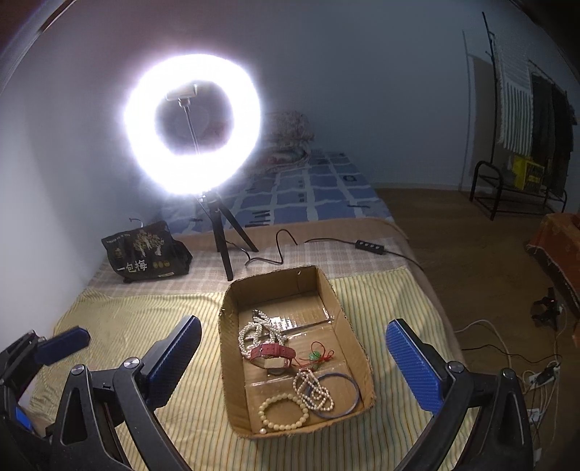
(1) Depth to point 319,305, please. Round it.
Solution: 16 inches
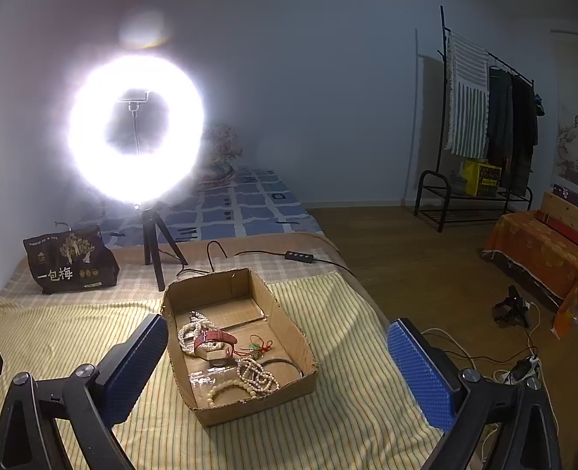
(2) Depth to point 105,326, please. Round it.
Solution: 16 inches
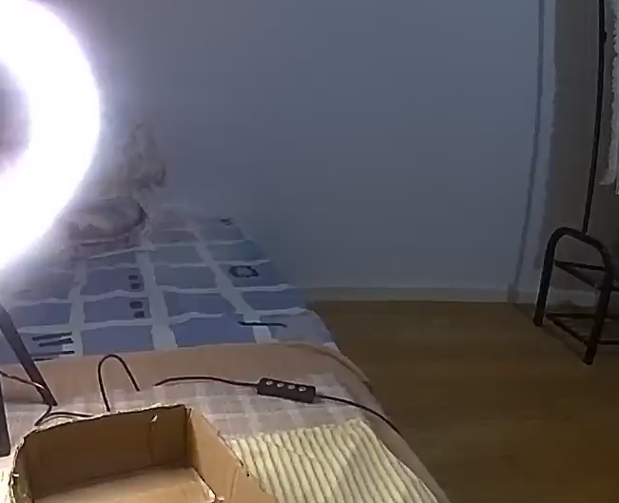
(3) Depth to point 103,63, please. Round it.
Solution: 66 inches
